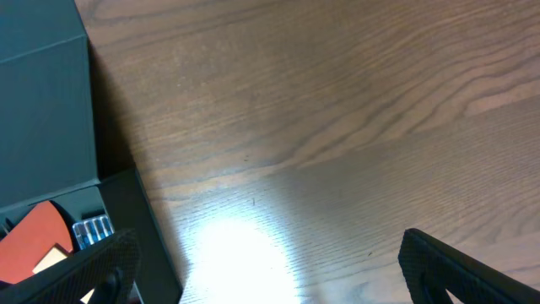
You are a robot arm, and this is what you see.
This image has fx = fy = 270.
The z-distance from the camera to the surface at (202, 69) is 32.8 cm.
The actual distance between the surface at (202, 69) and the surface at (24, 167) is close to 20.8 cm.
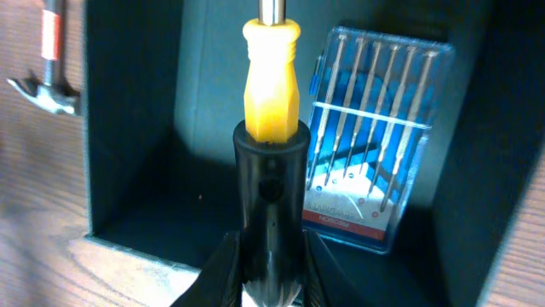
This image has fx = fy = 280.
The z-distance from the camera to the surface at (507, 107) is 12.0 cm.
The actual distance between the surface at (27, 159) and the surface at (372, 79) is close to 30.9 cm.
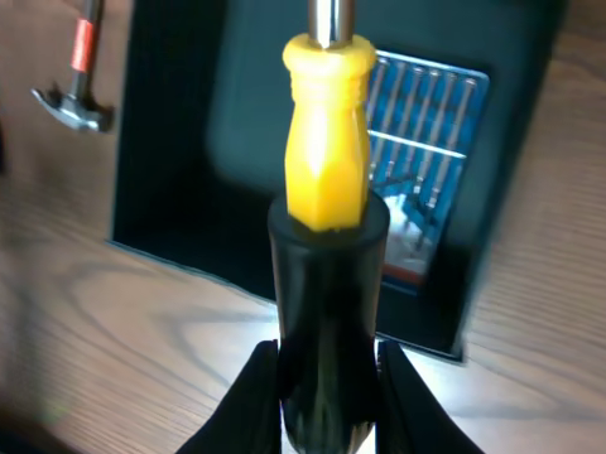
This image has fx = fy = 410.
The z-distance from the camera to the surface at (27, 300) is 37.6 cm.
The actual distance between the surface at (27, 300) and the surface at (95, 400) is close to 10.8 cm.
